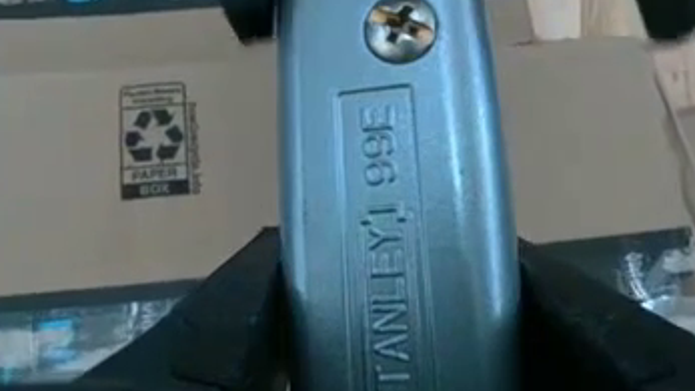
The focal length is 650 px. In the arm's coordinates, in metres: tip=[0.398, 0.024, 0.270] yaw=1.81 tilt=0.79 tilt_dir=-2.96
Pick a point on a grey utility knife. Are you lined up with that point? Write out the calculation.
Grey utility knife: pixel (385, 163)
Going straight down, the gripper lands at: (388, 261)
Error right in the image ≈ -0.004 m
Error up in the image ≈ 0.004 m
Image right, in the arm's axes = (cos(yaw), sin(yaw)) = (cos(1.81), sin(1.81)) = (-0.237, 0.972)
Image up, in the arm's axes = (-sin(yaw), cos(yaw)) = (-0.972, -0.237)
Move = error right × image right + error up × image up = -0.004 × (-0.237, 0.972) + 0.004 × (-0.972, -0.237) = (-0.003, -0.005) m
Goal = tip + move = (0.398, 0.024) + (-0.003, -0.005) = (0.395, 0.019) m
Distance to move = √((-0.003)² + (-0.005)²) = 0.006 m
Lined up (within 0.02 m)? 0.006 < 0.02, so yes
